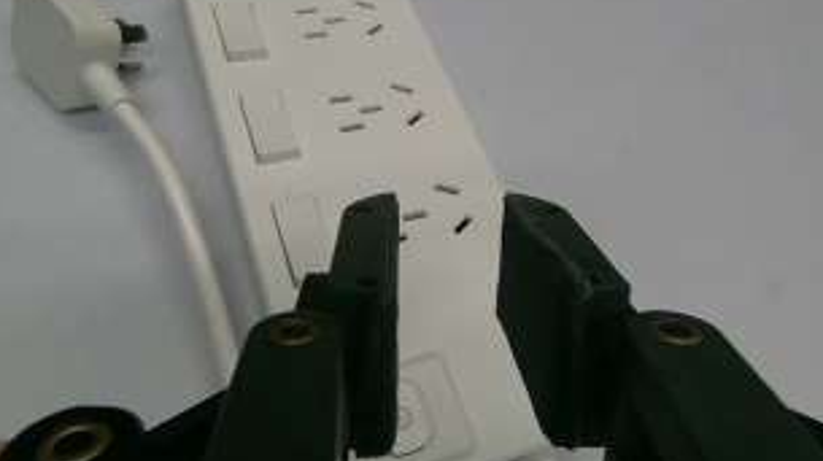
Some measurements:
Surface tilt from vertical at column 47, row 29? About 27°.
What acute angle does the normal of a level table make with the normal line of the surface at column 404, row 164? About 1°.
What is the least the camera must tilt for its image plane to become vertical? About 59°.
